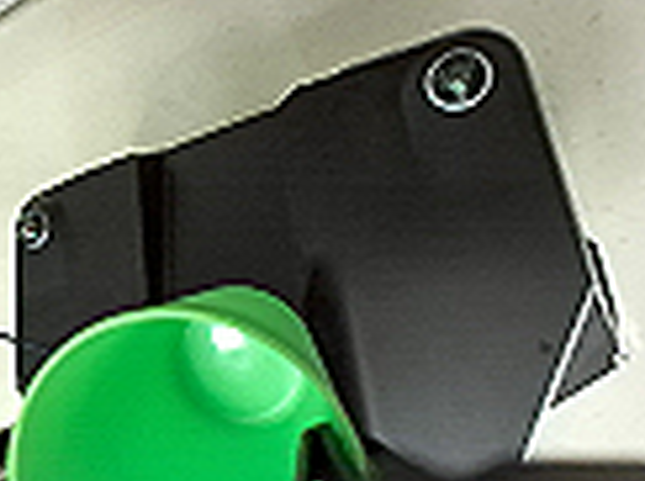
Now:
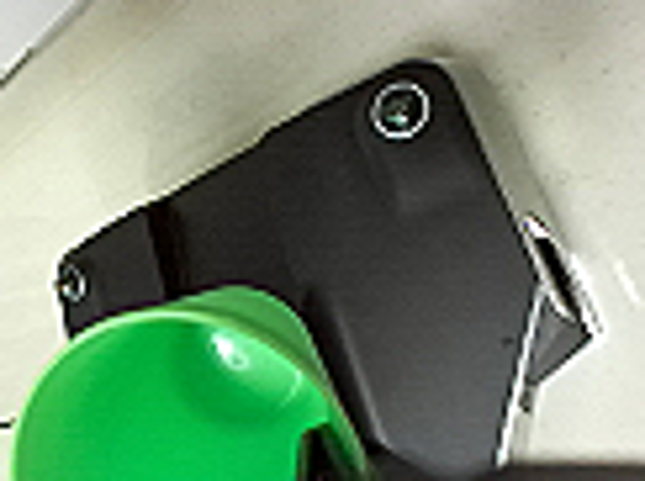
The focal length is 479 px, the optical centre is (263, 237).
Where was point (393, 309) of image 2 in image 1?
[415, 297]
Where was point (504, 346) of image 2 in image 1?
[542, 352]
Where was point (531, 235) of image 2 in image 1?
[582, 236]
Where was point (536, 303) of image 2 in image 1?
[584, 309]
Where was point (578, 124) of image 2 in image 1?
[606, 154]
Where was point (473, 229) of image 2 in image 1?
[521, 219]
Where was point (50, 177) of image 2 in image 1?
[26, 128]
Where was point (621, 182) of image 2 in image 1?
[642, 220]
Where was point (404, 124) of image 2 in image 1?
[462, 93]
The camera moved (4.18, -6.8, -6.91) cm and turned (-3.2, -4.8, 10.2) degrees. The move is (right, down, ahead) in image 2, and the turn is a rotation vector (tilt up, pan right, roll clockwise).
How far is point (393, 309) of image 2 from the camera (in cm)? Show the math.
Match in image 1: (415, 297)
Lens distortion: small
Corrected for the turn = (415, 297) rotated by (3.2, 4.8, -10.2) degrees = (466, 239)
Shift in x = 466 - 393 = 73 px
Pixels from centre = 466 - 263 = 203 px
Depth = (focal length * move right - pixels from centre * move ahead) / shift = (479 * 4.18 - 203 * (-6.91)) / 73 = (2002.22 - (-1402.73)) / 73 = 3404.95 / 73 = 46.6 cm
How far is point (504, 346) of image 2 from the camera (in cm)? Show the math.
Match in image 1: (542, 352)
Lens distortion: small
Corrected for the turn = (542, 352) rotated by (3.2, 4.8, -10.2) degrees = (610, 273)
Shift in x = 610 - 504 = 106 px
Pixels from centre = 610 - 263 = 347 px
Depth = (focal length * move right - pixels from centre * move ahead) / shift = (479 * 4.18 - 347 * (-6.91)) / 106 = (2002.22 - (-2397.77)) / 106 = 4399.99 / 106 = 41.5 cm
